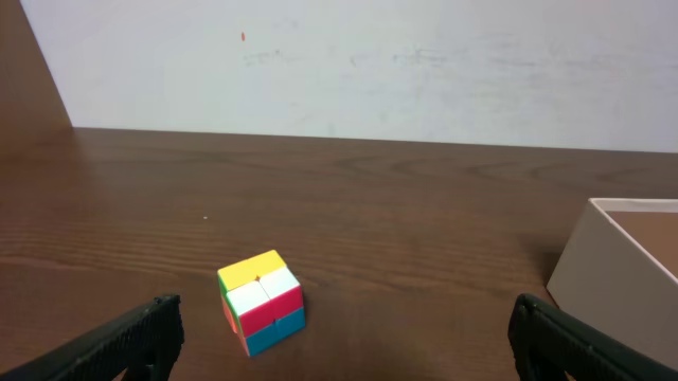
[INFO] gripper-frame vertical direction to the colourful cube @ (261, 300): down
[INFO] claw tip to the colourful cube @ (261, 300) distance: 16 cm
